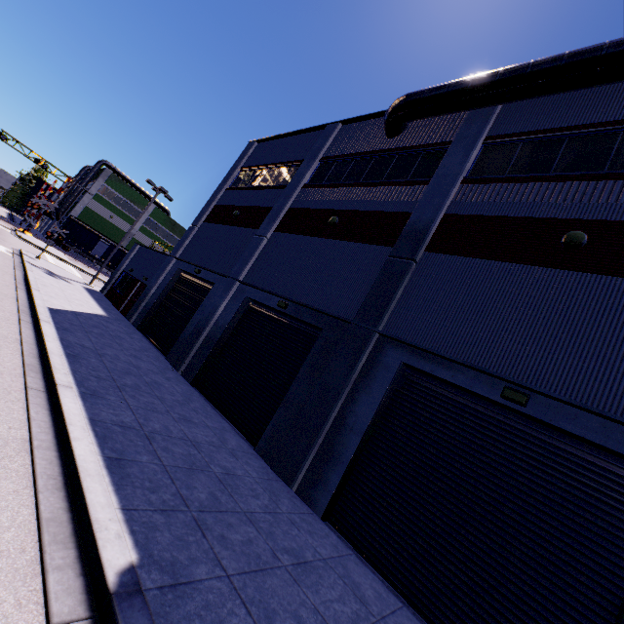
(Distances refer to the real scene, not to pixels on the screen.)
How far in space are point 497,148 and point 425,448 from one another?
966cm

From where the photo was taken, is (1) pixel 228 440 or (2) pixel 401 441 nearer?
(2) pixel 401 441

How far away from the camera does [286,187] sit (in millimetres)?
16250

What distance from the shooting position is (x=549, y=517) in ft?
19.0

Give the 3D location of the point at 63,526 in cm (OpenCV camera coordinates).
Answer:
(-299, 259, 376)

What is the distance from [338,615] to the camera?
4668 millimetres

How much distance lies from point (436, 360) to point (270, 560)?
18.3ft

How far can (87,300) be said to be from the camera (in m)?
18.2

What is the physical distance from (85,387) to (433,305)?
897cm

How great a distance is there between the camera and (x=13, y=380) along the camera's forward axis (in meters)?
6.32

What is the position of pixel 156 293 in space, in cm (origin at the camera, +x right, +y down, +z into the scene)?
(-974, -113, 1955)

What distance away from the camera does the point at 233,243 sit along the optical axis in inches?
671

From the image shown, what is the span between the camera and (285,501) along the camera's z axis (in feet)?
24.2

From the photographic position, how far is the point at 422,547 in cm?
662

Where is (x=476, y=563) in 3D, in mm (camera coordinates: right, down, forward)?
(3188, 4872, 6055)

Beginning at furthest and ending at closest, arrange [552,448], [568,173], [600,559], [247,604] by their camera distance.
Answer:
[568,173] > [552,448] > [600,559] > [247,604]

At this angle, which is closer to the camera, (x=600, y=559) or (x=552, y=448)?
(x=600, y=559)

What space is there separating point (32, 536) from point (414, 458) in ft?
22.8

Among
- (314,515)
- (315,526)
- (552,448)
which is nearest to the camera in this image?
(552,448)

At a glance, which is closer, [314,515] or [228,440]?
[314,515]

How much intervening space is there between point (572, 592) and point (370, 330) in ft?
20.8

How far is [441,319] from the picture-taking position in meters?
8.42

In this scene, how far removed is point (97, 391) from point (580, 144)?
14.2 metres
